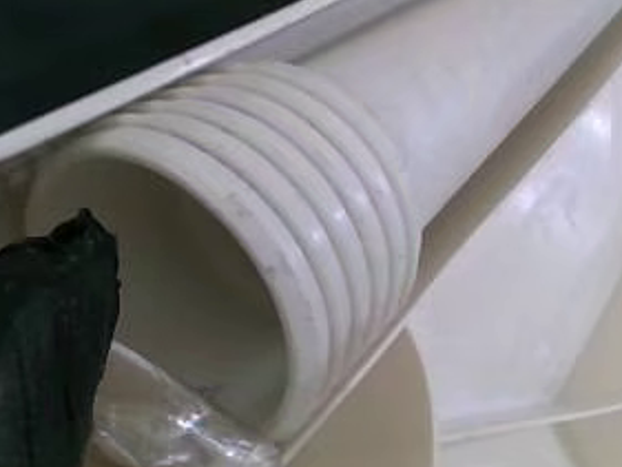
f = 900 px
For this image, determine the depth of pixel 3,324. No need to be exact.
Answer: Around 8 cm
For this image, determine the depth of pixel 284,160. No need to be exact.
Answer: Around 11 cm
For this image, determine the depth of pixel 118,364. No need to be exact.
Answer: Around 11 cm
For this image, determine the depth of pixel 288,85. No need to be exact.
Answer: Around 13 cm
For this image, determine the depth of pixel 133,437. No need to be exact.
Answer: Around 11 cm
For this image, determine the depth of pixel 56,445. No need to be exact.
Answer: Around 8 cm
